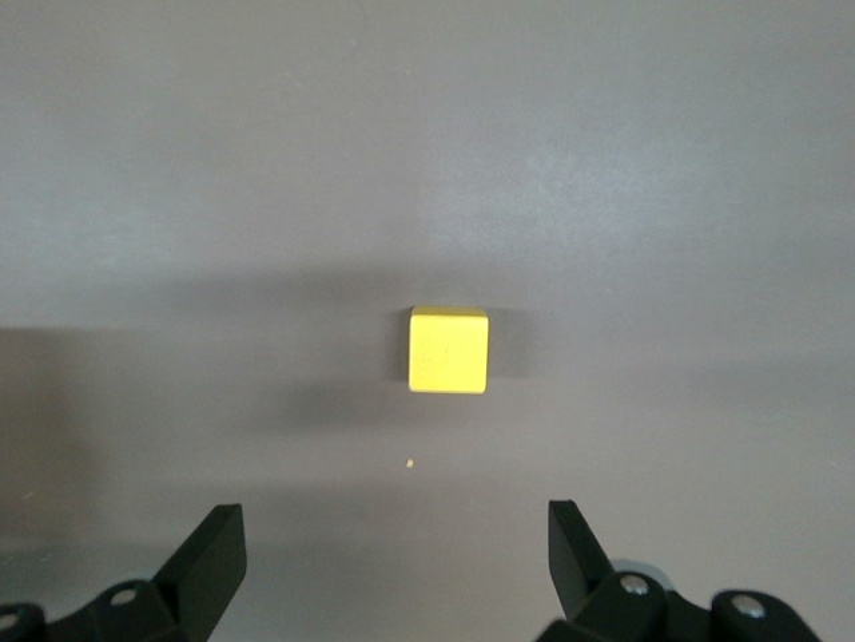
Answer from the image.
Lining my fingers up with the small plain yellow cube @ (446,335) takes a sideways move of 22 millimeters right.
Measured along the approach axis, the fingertips are short of the small plain yellow cube @ (446,335) by 161 millimeters.
The TCP, moving up or down in the tool frame to center on the small plain yellow cube @ (446,335), needs to go 34 millimeters up.
